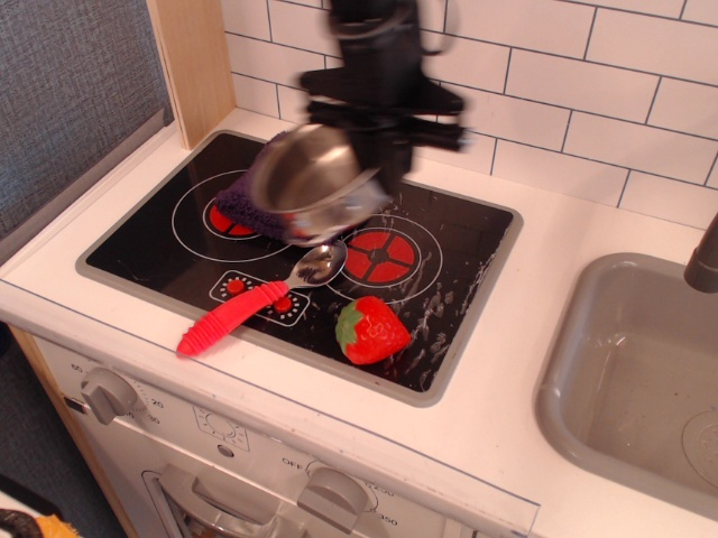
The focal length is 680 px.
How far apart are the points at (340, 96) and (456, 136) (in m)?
0.068
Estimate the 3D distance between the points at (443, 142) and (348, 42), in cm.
8.0
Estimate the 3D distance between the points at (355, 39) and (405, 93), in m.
0.051
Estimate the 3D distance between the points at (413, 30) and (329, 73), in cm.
5.7
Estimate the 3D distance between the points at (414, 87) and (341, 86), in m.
0.042
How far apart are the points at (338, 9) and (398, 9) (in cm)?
3.2
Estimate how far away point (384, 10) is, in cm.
32.9
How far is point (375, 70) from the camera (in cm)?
35.3
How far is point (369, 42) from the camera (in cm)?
33.3
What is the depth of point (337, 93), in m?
0.382
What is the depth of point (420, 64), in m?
0.386
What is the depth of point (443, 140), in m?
0.377
